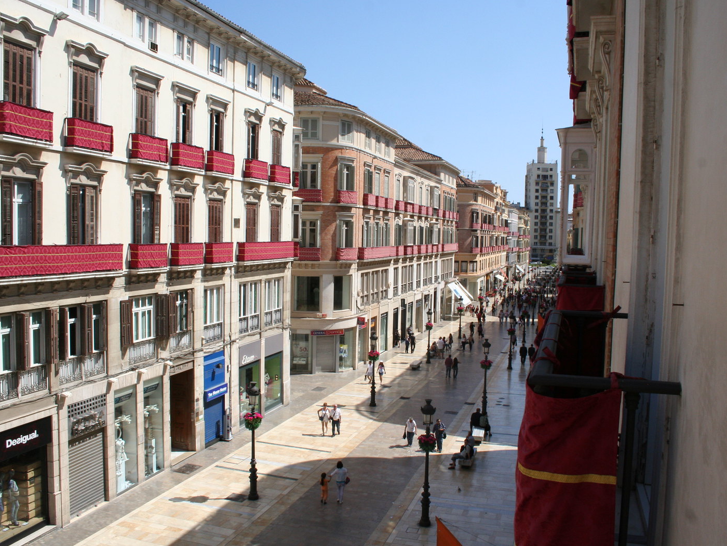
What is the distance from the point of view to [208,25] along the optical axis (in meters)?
24.6

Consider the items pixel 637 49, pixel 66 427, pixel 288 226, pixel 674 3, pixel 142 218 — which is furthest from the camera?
pixel 288 226

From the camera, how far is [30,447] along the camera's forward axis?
1676 cm

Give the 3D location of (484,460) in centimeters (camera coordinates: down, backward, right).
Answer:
(728, -2497, 468)

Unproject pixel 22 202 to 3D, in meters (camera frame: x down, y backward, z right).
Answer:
(-1.86, -16.76, -9.00)

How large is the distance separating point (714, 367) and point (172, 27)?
23532 mm

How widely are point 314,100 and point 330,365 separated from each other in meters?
16.7

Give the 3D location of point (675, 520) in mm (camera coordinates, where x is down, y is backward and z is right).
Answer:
(1273, -3336, 1606)

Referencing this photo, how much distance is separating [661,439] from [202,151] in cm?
2250

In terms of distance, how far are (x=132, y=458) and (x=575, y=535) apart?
2021 centimetres

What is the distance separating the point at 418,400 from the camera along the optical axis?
33969 mm

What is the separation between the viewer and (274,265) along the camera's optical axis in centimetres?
3052

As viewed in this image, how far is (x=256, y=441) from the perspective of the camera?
26.4 meters

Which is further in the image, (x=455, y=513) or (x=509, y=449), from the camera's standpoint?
(x=509, y=449)

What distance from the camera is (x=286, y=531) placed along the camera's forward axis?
1842 cm

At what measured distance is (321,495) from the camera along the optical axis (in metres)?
20.7

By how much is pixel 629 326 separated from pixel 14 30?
54.7ft

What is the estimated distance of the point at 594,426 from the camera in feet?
11.6

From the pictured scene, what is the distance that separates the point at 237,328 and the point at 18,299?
11.7 metres

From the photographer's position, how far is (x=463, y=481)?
22.8 meters

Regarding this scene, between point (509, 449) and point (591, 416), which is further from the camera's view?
point (509, 449)

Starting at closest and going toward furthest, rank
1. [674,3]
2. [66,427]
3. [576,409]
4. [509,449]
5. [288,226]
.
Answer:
[576,409] → [674,3] → [66,427] → [509,449] → [288,226]

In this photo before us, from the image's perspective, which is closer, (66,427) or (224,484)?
(66,427)
